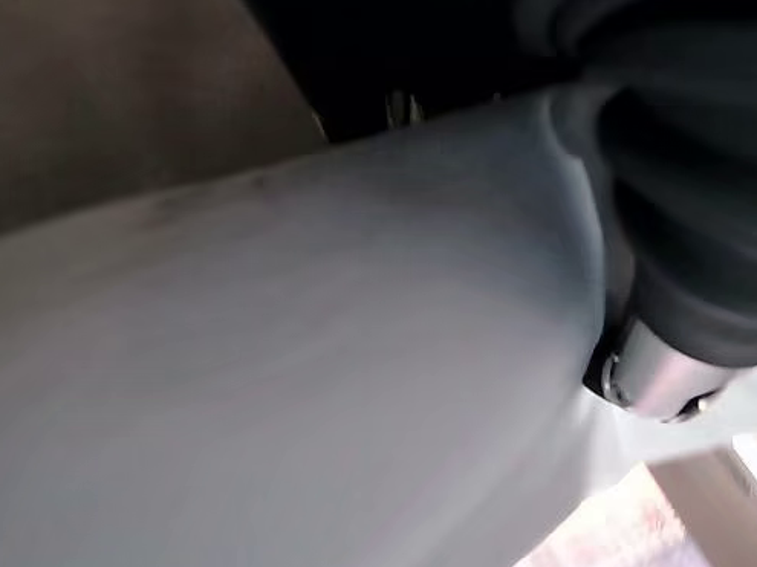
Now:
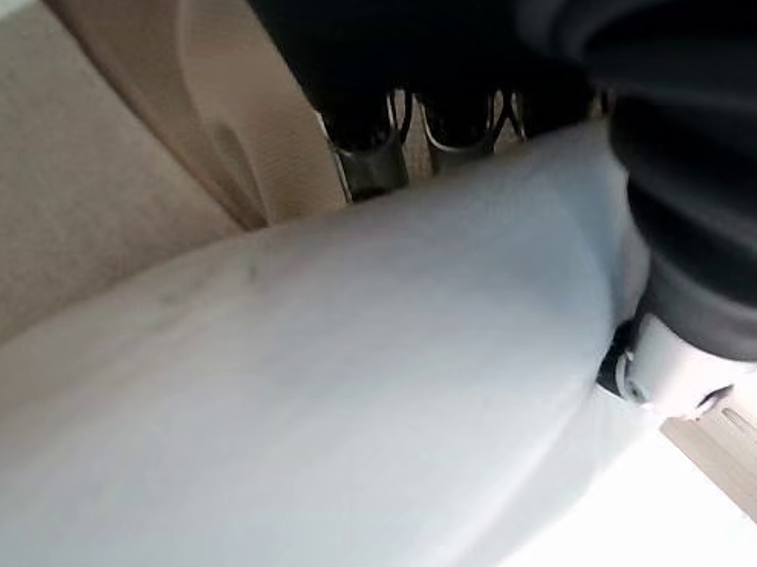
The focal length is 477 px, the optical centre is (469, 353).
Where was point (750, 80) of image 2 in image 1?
on the gripper
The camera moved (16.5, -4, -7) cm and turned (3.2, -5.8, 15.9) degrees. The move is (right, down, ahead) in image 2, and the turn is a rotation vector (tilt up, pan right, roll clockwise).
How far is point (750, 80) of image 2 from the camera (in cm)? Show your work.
Same point in image 1: it moves with the camera, so can't triangulate
Depth ≈ 11.6 cm
